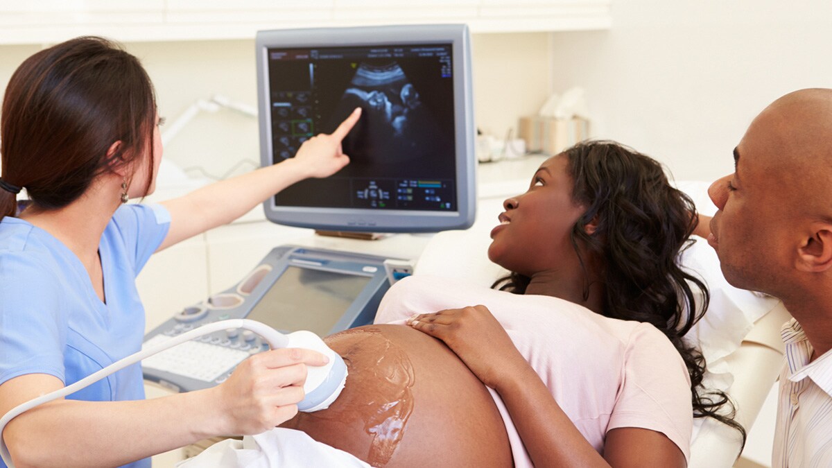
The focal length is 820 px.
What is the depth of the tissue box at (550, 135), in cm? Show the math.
Edges: (518, 134), (589, 136)
Actual size ≈ 32.9 cm
Size in the image = √((589 − 518)² + (136 − 134)²) = 71 px
Distance from the camera = focal length × actual size ÷ size in the image = 820 × 32.9 ÷ 71 = 380.0 cm
